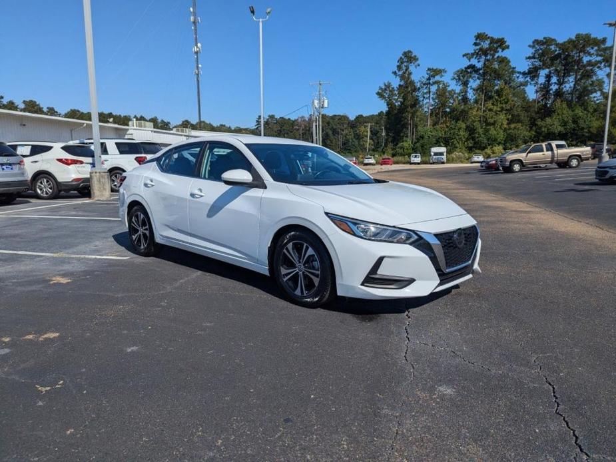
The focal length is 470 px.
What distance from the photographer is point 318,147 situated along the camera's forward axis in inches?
233

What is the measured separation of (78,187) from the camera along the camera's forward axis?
45.7 ft

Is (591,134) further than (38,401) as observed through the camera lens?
Yes

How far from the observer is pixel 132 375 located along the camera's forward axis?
308 cm

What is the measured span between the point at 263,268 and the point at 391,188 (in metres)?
1.57

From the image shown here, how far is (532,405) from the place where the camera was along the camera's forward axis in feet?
8.97

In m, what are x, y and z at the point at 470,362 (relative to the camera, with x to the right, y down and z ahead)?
(1.14, 0.93, 3.29)

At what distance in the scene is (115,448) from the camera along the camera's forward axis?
92.5 inches

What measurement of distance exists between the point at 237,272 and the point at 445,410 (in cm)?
336

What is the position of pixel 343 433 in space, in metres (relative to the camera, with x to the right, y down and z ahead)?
(0.19, 1.07, 2.47)

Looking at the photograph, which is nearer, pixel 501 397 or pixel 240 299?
pixel 501 397

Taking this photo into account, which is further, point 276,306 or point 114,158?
point 114,158

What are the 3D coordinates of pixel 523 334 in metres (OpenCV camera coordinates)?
(1.74, 0.84, 3.77)

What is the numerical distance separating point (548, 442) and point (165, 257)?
512 cm

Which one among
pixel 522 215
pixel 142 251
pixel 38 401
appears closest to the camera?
pixel 38 401

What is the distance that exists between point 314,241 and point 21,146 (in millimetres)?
13046

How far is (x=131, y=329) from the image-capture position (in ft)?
12.6

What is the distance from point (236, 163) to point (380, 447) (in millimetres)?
3464

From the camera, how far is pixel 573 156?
3225 cm

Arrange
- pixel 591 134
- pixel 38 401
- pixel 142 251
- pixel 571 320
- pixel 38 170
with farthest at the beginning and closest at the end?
pixel 591 134 → pixel 38 170 → pixel 142 251 → pixel 571 320 → pixel 38 401

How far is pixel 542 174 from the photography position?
93.2ft

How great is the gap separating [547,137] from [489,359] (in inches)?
3407

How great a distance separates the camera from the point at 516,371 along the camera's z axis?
316 centimetres
